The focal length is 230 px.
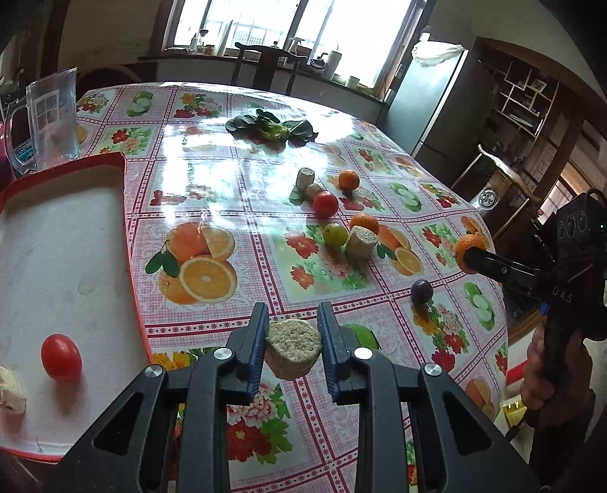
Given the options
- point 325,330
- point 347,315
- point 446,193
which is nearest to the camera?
point 325,330

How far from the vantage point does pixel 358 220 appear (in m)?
0.263

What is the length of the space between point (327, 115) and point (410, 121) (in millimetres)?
1238

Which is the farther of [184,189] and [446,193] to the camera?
[446,193]

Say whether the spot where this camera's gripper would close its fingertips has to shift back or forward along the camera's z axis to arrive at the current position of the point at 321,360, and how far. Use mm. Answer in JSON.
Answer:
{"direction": "forward", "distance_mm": 33}

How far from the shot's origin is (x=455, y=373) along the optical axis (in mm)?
181

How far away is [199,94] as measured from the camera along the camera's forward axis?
390mm

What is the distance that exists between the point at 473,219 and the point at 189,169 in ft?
1.811

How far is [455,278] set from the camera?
0.967 ft

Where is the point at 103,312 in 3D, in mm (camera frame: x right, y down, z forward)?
(-141, 47, 127)

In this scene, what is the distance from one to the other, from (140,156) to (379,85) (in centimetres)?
199.4

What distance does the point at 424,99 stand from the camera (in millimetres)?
1188

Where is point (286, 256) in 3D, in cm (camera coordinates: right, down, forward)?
(-0.5, 0.8, 22.5)

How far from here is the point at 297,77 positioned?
1.307 metres

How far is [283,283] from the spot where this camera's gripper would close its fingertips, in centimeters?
7.3

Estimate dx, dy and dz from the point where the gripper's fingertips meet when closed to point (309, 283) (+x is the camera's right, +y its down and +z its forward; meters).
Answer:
(0.016, -0.004, 0.081)

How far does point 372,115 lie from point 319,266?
1898mm

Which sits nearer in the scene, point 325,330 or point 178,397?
point 178,397

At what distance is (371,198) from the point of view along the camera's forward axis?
0.371m

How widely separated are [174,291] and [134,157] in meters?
0.235

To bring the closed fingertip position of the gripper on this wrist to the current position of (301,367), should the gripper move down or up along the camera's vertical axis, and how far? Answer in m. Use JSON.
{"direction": "down", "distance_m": 0.018}

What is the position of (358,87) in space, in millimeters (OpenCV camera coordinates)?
(528, -1274, 1466)

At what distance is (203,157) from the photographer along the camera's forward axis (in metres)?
0.302

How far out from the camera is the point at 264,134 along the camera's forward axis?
383mm

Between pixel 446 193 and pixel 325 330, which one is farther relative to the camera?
pixel 446 193

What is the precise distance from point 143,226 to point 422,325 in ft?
1.004

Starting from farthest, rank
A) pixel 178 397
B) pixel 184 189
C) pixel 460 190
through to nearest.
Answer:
pixel 460 190 → pixel 184 189 → pixel 178 397
